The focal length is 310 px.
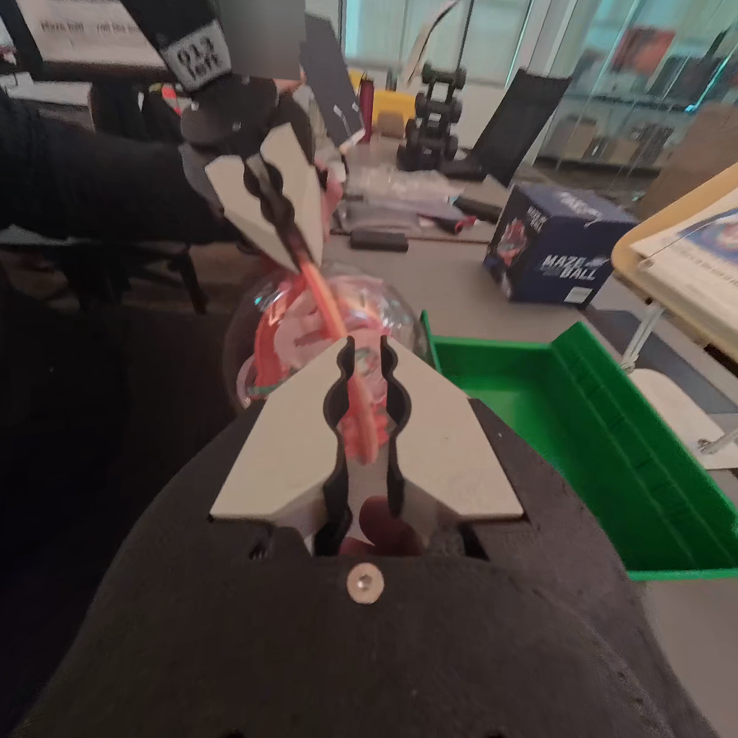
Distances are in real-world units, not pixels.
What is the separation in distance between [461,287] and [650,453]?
0.420m

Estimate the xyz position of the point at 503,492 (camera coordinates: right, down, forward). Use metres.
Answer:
(0.029, 0.027, 0.068)

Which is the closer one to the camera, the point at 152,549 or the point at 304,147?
the point at 152,549

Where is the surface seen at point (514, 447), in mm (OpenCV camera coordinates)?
(37, 20, 79)

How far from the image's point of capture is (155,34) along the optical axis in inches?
6.98

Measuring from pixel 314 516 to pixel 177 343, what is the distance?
1.446ft

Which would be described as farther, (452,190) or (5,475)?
(452,190)

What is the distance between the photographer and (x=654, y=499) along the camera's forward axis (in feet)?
0.956

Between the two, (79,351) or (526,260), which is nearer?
(79,351)

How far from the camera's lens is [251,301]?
0.198 meters

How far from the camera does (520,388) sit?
1.466 feet

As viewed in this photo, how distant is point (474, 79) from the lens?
13.657ft

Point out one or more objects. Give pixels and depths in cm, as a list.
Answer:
- green bin (579, 399): 38.5 cm

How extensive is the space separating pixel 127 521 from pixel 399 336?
0.968ft

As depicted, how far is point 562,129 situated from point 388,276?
5.412 m

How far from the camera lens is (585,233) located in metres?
0.513

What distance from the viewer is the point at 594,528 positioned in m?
0.061

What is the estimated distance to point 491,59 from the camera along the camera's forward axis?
159.11 inches
